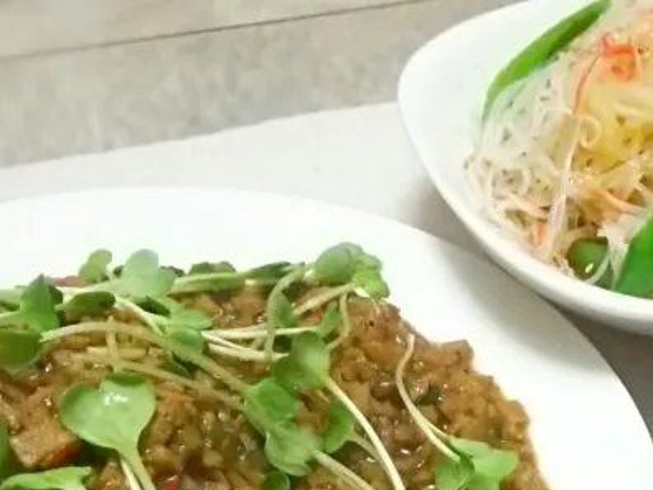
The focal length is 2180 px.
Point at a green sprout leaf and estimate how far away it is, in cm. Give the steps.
Location: (109, 413)
Edge pixels: (58, 414), (155, 409)
Apparent span = sqrt((155 - 58)^2 + (414 - 409)^2) = 97 px
Real span: about 2.0 cm
Depth = focal length * real span / apparent span = 2180 * 2.0 / 97 = 44.9 cm
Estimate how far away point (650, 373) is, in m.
0.537
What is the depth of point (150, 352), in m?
0.468
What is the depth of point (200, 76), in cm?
64.8
